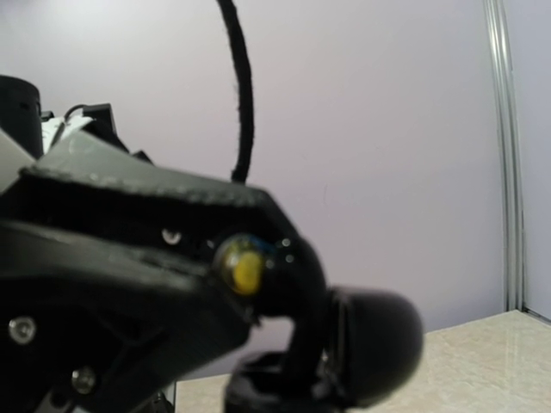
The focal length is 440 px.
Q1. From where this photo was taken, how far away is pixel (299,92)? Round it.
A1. ~77 centimetres

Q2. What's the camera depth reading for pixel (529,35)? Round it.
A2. ~75 centimetres

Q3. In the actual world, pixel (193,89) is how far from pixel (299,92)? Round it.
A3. ~19 centimetres

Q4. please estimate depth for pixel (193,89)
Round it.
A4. ~74 centimetres

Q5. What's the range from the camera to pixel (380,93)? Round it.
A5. ~80 centimetres

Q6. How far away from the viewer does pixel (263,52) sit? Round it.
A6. ~75 centimetres

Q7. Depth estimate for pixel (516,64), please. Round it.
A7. ~80 centimetres

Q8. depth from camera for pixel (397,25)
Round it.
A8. ~79 centimetres

